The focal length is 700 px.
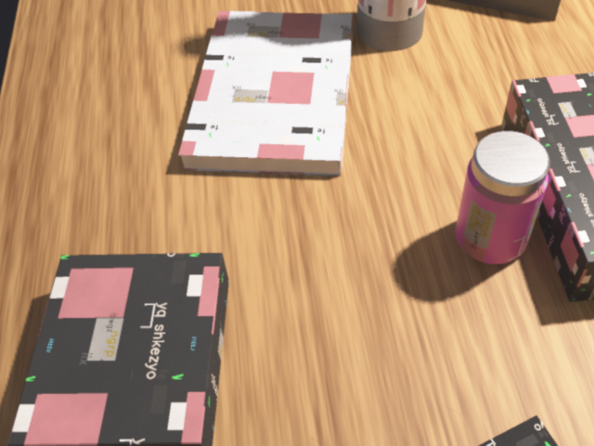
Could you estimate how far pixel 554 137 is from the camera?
61.0cm

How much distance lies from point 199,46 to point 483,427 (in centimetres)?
52.4

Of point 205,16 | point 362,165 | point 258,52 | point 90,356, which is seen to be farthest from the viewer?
point 205,16

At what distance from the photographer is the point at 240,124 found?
69.6cm

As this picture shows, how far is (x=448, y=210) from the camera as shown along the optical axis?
0.642 meters

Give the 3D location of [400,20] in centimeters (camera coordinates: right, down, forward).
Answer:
(11.2, -21.9, 75.5)

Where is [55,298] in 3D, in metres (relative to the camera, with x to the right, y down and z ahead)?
(-0.188, 0.059, 0.557)

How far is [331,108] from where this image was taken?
0.703 m

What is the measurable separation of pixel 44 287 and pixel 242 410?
0.213 m

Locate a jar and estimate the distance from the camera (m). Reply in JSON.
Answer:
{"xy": [501, 196], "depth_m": 0.533}

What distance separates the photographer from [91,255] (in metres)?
0.580

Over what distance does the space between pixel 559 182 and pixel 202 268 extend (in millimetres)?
304

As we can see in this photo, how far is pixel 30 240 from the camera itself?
2.134 feet

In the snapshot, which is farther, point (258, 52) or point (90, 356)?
point (258, 52)

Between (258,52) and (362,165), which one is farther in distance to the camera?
(258,52)

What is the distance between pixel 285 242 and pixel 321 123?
0.440ft

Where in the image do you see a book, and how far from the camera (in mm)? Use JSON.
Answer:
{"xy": [272, 95], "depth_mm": 719}

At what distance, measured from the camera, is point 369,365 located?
55.2 cm

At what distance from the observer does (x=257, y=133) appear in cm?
68.7
